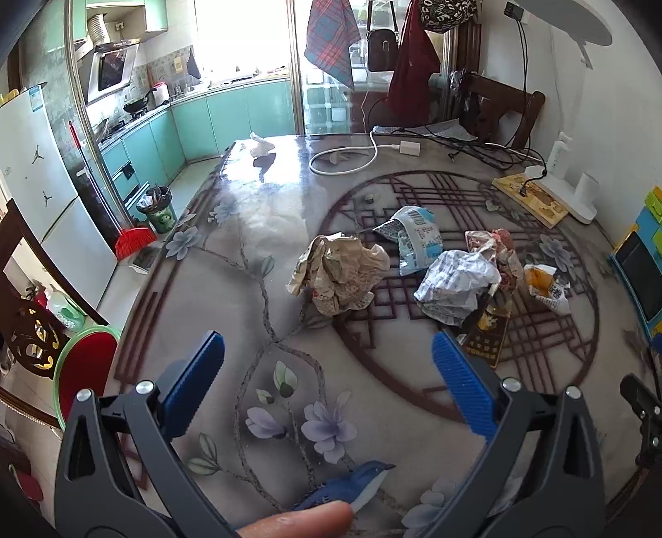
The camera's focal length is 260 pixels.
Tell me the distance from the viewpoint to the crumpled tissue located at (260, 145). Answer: Approx. 19.3 inches
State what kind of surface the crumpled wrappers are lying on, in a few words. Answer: A glossy, flower-patterned table
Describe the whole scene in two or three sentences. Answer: A gripper with blue pads reaches over a glossy table decorated with flowers and a blue bird, where several crumpled wrappers and papers lie. A white cable and some black cords are toward the back of the table. Behind it is a kitchen with turquoise cabinets, and a white fridge stands to the left.
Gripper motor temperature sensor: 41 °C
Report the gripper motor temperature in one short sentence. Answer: The gripper motor temperature is 41 °C.
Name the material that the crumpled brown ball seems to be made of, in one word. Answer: Paper
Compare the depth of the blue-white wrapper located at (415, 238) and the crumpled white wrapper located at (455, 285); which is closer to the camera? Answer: The crumpled white wrapper
